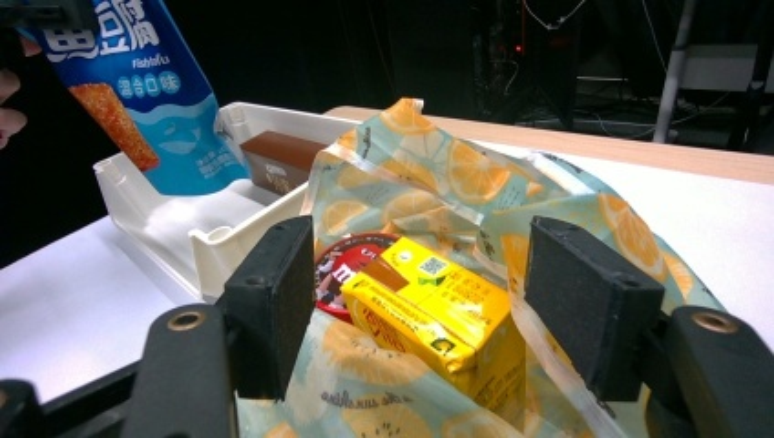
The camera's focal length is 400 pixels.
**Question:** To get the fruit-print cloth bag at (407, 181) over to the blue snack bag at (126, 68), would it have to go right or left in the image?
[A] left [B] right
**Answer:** [A] left

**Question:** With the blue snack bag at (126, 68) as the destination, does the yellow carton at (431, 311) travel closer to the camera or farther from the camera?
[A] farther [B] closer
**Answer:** [A] farther

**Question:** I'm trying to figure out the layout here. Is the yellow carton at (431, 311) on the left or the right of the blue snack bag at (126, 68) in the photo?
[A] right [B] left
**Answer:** [A] right

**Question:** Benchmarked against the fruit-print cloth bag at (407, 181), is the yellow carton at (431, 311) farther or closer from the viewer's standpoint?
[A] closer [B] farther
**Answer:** [A] closer

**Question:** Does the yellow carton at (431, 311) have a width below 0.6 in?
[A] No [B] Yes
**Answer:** [A] No

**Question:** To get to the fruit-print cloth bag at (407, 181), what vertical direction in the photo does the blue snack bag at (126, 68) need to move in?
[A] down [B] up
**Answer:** [A] down

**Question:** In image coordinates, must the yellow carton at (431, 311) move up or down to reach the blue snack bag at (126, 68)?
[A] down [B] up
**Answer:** [B] up

